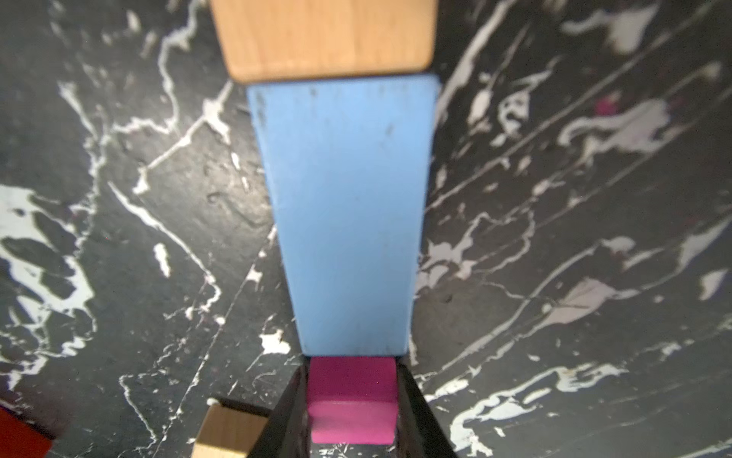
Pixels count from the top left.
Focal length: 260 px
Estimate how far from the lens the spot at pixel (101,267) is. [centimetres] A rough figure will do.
About 7cm.
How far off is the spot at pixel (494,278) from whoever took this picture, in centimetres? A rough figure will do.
About 7cm.
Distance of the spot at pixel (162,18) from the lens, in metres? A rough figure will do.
About 0.05m.
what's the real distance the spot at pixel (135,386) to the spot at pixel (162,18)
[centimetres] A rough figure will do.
About 13cm.
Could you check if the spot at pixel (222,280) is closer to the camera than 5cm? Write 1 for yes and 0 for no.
0
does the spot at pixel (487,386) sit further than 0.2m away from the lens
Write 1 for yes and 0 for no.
0
